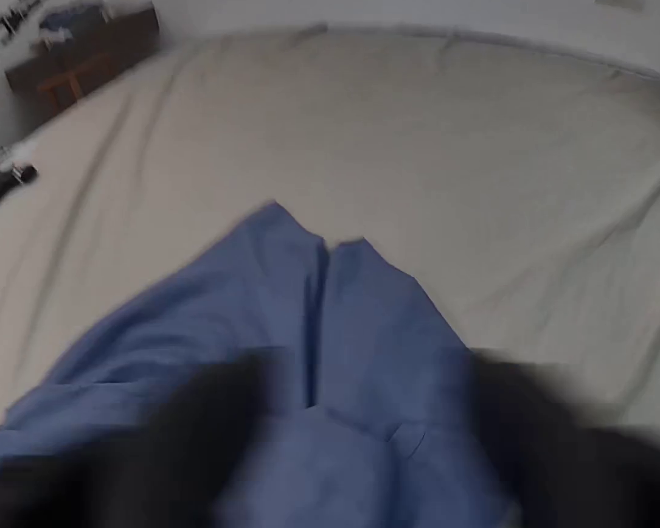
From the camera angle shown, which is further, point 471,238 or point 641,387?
point 471,238

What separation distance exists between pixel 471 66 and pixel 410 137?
404mm

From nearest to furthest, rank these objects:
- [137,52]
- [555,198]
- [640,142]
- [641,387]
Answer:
[641,387]
[555,198]
[640,142]
[137,52]

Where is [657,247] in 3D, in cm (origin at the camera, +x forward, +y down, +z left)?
(28.9, -0.2, -38.8)

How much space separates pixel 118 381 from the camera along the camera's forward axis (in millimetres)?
288

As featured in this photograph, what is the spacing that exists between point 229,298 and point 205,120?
1.554 feet

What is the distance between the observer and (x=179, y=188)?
48.9 centimetres

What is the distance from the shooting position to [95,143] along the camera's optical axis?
673 millimetres

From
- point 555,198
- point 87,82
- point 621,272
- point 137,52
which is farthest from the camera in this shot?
point 137,52

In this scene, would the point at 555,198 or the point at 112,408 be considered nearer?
the point at 112,408

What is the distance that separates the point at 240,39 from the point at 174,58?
0.898 feet

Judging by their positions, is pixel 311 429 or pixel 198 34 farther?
pixel 198 34

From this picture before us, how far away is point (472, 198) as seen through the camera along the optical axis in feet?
1.290

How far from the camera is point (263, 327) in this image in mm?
313

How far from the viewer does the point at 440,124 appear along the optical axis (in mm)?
520

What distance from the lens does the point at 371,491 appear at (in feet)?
0.660

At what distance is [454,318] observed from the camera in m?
0.295

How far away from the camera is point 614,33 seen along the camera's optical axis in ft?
2.165

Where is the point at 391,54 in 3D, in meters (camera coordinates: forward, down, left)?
(0.793, -0.554, -0.157)

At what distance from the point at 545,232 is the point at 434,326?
0.184 m

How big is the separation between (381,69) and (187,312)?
2.266 ft

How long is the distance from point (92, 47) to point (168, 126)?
3.492ft

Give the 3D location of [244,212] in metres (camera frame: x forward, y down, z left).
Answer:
(0.431, -0.063, 0.110)
